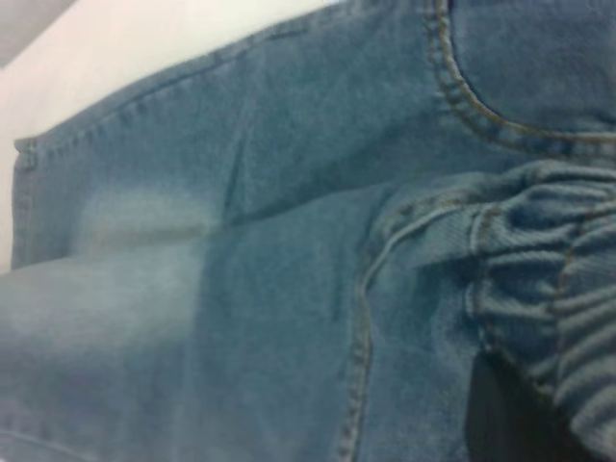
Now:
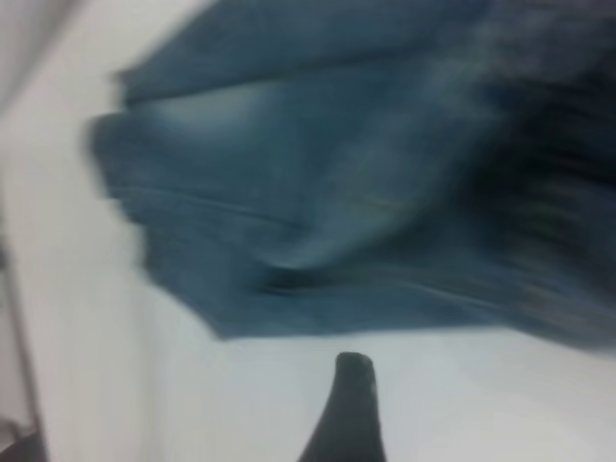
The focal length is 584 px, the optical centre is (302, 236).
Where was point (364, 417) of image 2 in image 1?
on the gripper
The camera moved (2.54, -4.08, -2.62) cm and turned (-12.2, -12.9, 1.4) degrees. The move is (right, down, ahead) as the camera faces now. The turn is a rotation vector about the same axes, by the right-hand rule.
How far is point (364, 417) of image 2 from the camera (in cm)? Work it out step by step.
Same point in image 1: it moves with the camera, so can't triangulate
Depth by eye ≈ 9.8 cm
